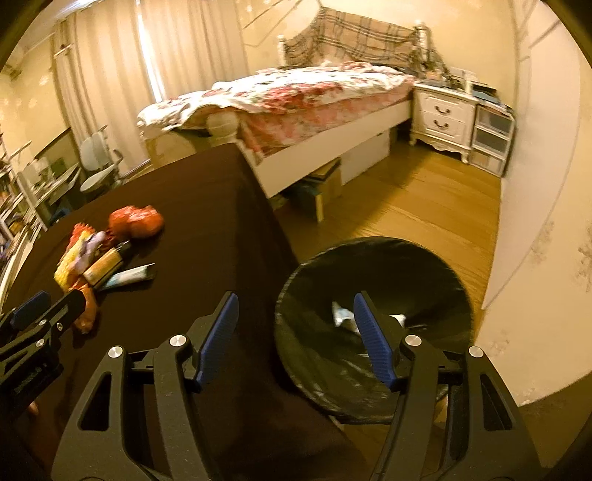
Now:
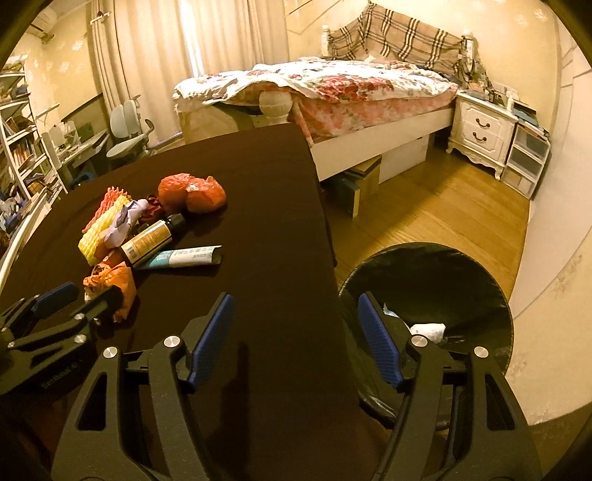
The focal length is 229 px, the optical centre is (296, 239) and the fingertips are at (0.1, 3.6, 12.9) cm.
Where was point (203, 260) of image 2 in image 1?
[140, 276]
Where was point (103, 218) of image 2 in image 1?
[72, 251]
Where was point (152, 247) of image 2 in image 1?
[107, 271]
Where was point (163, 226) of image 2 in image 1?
[114, 252]
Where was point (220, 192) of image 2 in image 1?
[155, 218]
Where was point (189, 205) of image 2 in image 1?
[133, 233]
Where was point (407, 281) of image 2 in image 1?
[354, 277]
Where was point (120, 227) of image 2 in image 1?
[82, 257]
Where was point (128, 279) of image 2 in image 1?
[90, 298]
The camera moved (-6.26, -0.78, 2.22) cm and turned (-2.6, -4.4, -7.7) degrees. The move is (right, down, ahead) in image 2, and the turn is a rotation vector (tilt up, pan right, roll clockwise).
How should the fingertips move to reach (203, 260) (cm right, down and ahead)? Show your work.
Same point in image 1: (140, 276)
Lens distortion: too large to triangulate
Estimated depth ≈ 15.9 cm
Right of the camera ≈ -6.9 cm
Down from the camera ≈ 1.6 cm
From the fingertips = (right, down, depth) − fingertips = (-6.9, 1.6, 15.9) − (0.1, 3.6, 12.9) = (-7.0, -2.0, 3.0) cm
Between the fingers? no
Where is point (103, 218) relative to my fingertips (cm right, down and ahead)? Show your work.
Same point in image 1: (72, 251)
Lens distortion: too large to triangulate
Estimated depth ≈ 18.7 cm
Right of the camera ≈ -21.8 cm
Down from the camera ≈ -2.4 cm
From the fingertips = (right, down, depth) − fingertips = (-21.8, -2.4, 18.7) − (0.1, 3.6, 12.9) = (-21.9, -6.0, 5.8) cm
Between the fingers? no
